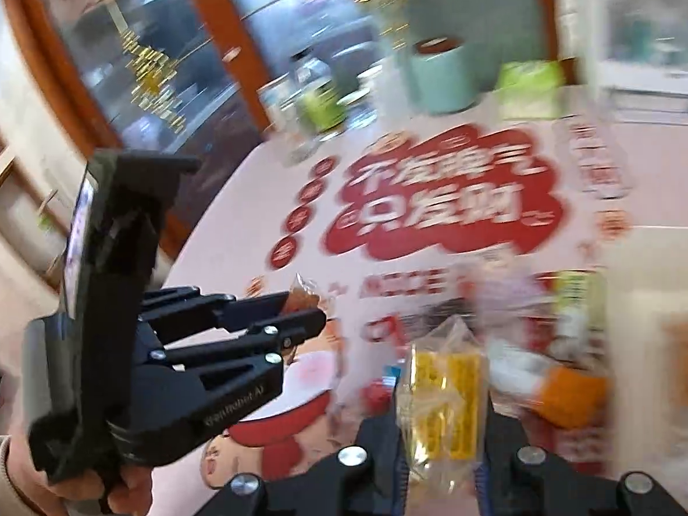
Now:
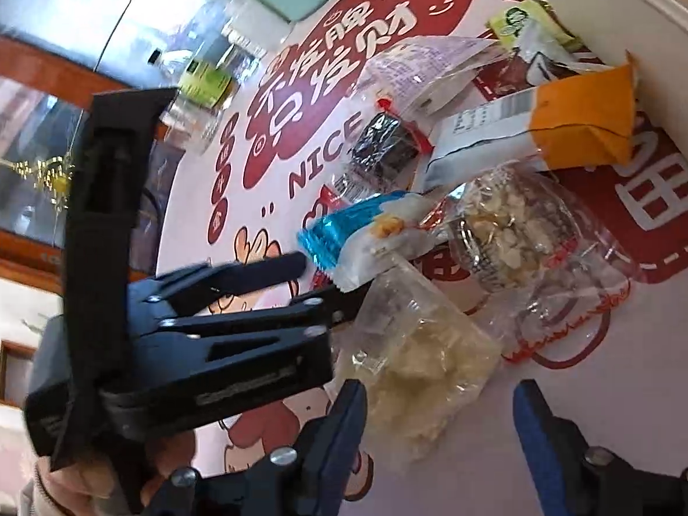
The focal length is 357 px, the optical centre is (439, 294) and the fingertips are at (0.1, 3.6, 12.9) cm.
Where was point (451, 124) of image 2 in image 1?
[499, 346]
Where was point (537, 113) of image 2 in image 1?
[542, 383]
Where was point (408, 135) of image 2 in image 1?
[471, 329]
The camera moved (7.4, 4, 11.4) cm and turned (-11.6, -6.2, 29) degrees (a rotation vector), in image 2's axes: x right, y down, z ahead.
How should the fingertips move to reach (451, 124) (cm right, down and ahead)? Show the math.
Same point in image 1: (499, 346)
Lens distortion: too large to triangulate
Depth ≈ 17.3 cm
Right of the camera ≈ 0.7 cm
Down from the camera ≈ -9.0 cm
Offset = (right, down, depth) − fingertips = (0.7, -9.0, 17.3) − (0.1, 3.6, 12.9) = (0.6, -12.6, 4.4) cm
Between the fingers? no
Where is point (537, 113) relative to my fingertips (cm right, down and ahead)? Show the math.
Same point in image 1: (542, 383)
Lens distortion: too large to triangulate
Depth ≈ 12.9 cm
Right of the camera ≈ 4.0 cm
Down from the camera ≈ -7.4 cm
Offset = (right, down, depth) − fingertips = (4.0, -7.4, 12.9) − (0.1, 3.6, 12.9) = (3.9, -11.0, 0.0) cm
Between the fingers? no
